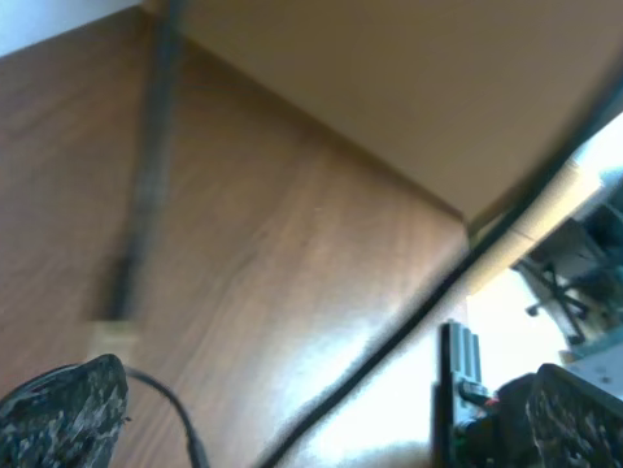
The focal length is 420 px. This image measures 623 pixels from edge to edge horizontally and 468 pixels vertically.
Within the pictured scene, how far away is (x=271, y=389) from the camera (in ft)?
1.540

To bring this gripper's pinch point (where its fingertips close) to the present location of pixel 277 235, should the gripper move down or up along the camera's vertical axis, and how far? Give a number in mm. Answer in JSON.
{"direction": "up", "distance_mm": 31}

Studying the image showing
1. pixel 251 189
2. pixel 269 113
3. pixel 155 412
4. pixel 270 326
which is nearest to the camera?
pixel 155 412

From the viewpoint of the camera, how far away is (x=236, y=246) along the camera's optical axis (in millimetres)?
573

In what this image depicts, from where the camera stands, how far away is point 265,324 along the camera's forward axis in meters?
0.518

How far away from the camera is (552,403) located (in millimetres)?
85

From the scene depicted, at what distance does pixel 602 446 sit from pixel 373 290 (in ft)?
1.896

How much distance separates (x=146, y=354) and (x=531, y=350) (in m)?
2.141

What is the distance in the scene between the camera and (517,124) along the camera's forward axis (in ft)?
2.552

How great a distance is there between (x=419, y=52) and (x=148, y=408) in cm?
69.3

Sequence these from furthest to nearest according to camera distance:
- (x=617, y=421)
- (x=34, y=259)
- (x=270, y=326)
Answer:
1. (x=270, y=326)
2. (x=34, y=259)
3. (x=617, y=421)

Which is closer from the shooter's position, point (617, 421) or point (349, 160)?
point (617, 421)

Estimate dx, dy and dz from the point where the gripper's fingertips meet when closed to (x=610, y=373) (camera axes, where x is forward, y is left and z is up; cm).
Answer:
(26.9, -26.7, -9.3)

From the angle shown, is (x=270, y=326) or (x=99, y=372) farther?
(x=270, y=326)

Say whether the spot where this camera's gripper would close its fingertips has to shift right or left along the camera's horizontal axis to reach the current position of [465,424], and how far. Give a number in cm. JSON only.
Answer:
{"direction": "right", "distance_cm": 19.0}

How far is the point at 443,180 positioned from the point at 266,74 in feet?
1.413

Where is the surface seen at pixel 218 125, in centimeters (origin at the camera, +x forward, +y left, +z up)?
(71.5, 15.4, 18.1)

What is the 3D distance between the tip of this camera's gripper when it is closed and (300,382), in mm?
419

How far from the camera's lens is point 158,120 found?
634 millimetres

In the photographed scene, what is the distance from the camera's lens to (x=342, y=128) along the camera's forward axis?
889 mm

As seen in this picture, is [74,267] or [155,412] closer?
[155,412]

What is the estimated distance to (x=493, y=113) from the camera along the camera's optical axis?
78.0 cm

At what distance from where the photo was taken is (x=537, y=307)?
241.5 centimetres

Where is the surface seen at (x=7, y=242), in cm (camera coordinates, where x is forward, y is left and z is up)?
(43.6, 30.3, -0.8)

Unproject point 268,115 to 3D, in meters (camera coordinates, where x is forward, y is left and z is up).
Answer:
(0.807, 0.081, 0.225)

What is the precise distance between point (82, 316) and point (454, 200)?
0.760 meters

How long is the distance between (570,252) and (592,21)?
2127 millimetres
